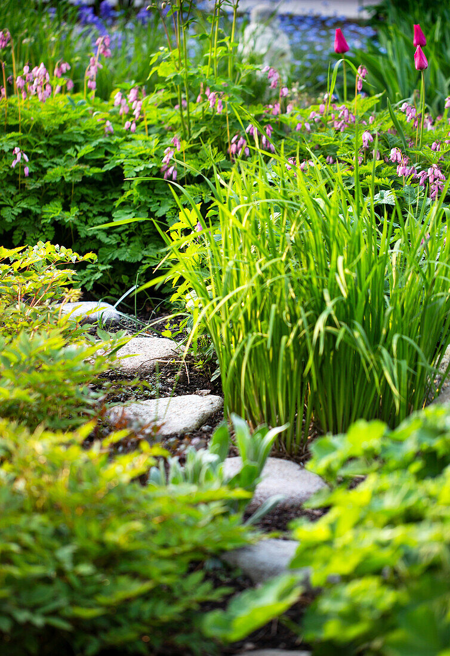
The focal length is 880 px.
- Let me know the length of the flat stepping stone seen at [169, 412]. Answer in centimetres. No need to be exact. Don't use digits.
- thirty-three centimetres
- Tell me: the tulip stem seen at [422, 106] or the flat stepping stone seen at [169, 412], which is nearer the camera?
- the flat stepping stone
